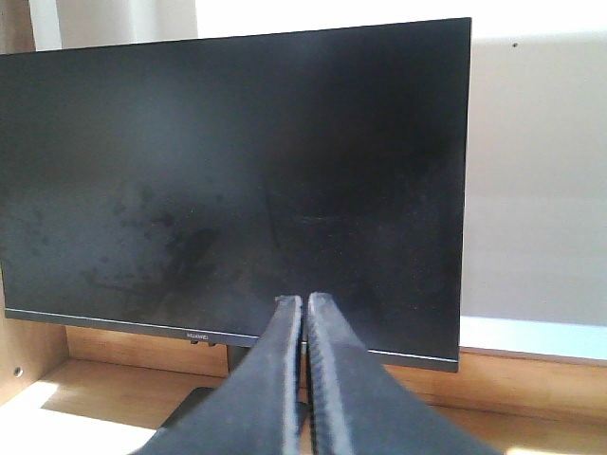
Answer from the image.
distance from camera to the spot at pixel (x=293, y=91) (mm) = 437
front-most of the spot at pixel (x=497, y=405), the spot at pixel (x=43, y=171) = spot at pixel (x=43, y=171)
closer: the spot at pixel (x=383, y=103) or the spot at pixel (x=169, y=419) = spot at pixel (x=383, y=103)
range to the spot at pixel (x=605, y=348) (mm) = 594
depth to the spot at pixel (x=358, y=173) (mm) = 443
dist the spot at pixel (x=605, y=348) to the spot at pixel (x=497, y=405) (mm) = 152
